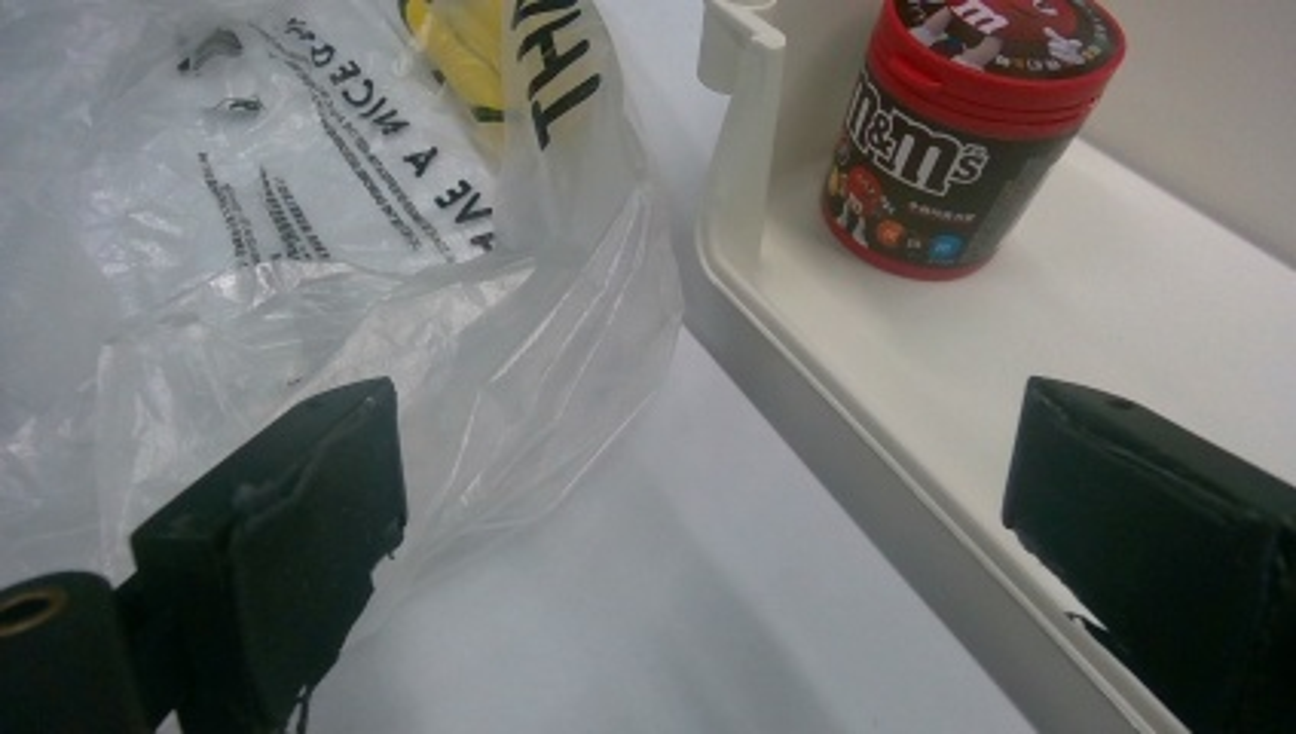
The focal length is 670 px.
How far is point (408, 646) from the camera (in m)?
0.152
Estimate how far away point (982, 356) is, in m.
0.207
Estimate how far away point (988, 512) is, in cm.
17.9
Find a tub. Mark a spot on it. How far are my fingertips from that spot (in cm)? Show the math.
Where the fingertips would meet: pixel (699, 404), depth ~ 11.2 cm
Tub: pixel (964, 129), depth ~ 17.6 cm
Forward = object depth - fingertip depth = 17.6 - 11.2 = 6.4 cm
Right of the fingertips ~ 7.6 cm
Down from the fingertips ~ -6.9 cm
Total distance = sqrt(forward**2 + right**2 + down**2) = sqrt(6.4**2 + 7.6**2 + (-6.9)**2) = 12.1 cm
